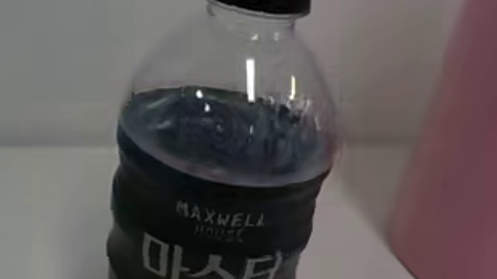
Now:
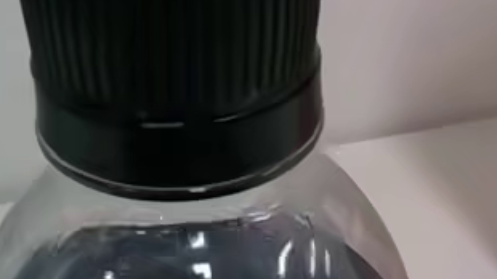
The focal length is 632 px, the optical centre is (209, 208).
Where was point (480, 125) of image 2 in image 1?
[369, 148]
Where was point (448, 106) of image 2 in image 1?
[347, 130]
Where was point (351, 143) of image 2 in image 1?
hidden
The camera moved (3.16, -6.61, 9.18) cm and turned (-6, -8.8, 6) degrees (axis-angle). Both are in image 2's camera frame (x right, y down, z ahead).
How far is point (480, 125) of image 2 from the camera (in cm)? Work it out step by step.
Same point in image 1: (369, 148)
Lens distortion: small
Corrected for the turn = (369, 148) rotated by (6, 8.8, -6) degrees = (470, 52)
Shift in y = 52 - 125 = -73 px
Pixels from centre = 52 - 208 = -156 px
Depth = (focal length · move down - pixels from centre · move ahead) / shift = (632 · (-6.61) - (-156) · 9.18) / (-73) = (-4177.52 - (-1432.08)) / (-73) = -2745.44 / (-73) = 37.6 cm
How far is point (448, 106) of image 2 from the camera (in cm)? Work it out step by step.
Same point in image 1: (347, 130)
Lens distortion: small
Corrected for the turn = (347, 130) rotated by (6, 8.8, -6) degrees = (444, 36)
Shift in y = 36 - 106 = -70 px
Pixels from centre = 36 - 208 = -172 px
Depth = (focal length · move down - pixels from centre · move ahead) / shift = (632 · (-6.61) - (-172) · 9.18) / (-70) = (-4177.52 - (-1578.96)) / (-70) = -2598.56 / (-70) = 37.1 cm
